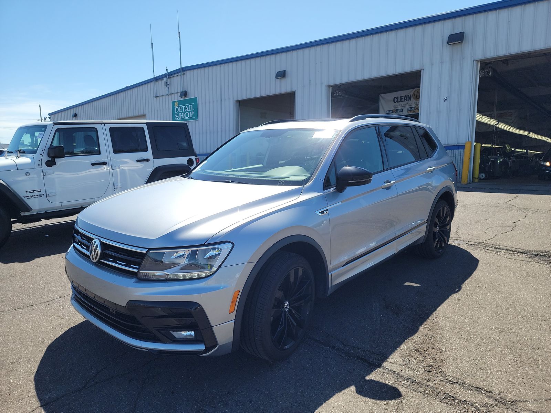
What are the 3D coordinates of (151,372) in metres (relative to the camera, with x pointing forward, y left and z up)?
(2.72, 0.88, -1.18)

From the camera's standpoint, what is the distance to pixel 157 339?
2393mm

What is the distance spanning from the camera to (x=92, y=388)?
254 centimetres

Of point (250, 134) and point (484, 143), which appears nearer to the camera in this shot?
point (250, 134)

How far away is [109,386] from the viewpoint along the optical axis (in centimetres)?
256

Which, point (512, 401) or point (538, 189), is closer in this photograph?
point (512, 401)

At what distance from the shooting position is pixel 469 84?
1362 cm

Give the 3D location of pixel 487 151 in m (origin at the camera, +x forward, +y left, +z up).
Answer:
(17.70, -9.78, 2.53)

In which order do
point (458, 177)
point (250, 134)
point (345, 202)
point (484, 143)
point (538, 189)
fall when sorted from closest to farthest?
point (345, 202) → point (250, 134) → point (538, 189) → point (458, 177) → point (484, 143)

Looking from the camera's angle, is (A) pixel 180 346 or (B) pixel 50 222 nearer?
(A) pixel 180 346

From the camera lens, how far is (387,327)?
3320 mm

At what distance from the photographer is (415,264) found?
497cm

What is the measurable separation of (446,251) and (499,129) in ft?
82.6

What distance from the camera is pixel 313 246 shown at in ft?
9.55

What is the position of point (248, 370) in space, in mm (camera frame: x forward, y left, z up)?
(2740, 193, -1168)

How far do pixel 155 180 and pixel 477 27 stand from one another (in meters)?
12.4

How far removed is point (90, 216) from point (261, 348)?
1691 millimetres

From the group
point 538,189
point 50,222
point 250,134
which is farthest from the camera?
point 538,189

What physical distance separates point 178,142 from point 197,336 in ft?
20.4

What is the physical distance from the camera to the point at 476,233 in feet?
21.5

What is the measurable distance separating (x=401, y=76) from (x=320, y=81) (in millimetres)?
4139

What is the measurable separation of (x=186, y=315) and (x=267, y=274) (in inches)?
23.4

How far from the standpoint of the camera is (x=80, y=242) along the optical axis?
2.99m
